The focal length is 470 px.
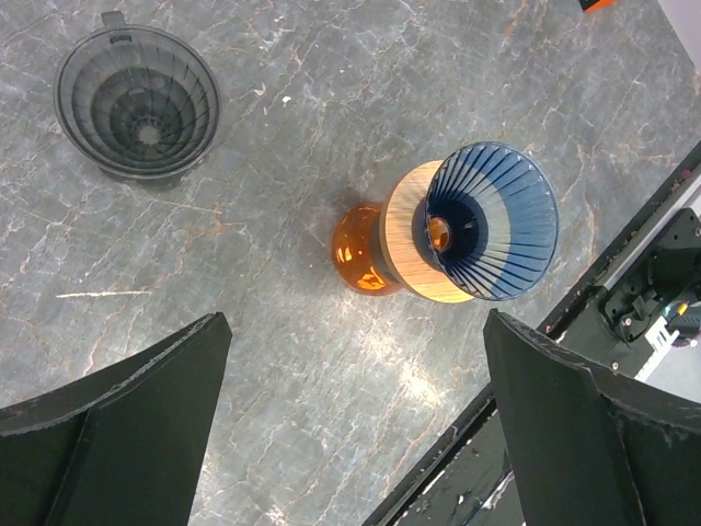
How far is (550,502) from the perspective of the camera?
99 mm

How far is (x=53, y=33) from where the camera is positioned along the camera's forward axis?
38.2 cm

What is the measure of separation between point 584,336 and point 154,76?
508 millimetres

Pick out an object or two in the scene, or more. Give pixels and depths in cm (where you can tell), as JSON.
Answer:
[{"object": "blue ribbed dripper", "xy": [486, 219], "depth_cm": 33.4}, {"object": "handle", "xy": [114, 20]}, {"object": "orange carafe", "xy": [360, 250]}]

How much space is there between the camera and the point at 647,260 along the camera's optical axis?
0.565m

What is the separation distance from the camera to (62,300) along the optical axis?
37.7 centimetres

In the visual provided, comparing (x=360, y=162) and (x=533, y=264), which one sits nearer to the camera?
(x=533, y=264)

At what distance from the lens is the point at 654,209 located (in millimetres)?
590

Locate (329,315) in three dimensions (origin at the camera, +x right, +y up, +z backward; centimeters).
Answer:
(-2.0, -4.9, -44.6)

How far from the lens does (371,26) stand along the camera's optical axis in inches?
18.62

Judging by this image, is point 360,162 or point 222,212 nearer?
point 222,212

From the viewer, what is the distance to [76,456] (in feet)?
0.230

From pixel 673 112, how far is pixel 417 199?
0.499 metres

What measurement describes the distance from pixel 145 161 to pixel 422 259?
21.3 centimetres

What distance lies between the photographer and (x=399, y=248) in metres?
0.316

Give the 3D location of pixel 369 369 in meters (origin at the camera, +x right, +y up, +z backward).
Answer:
(0.019, -0.103, -0.456)

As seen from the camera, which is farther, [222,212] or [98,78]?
[222,212]

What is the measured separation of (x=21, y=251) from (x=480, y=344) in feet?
1.387
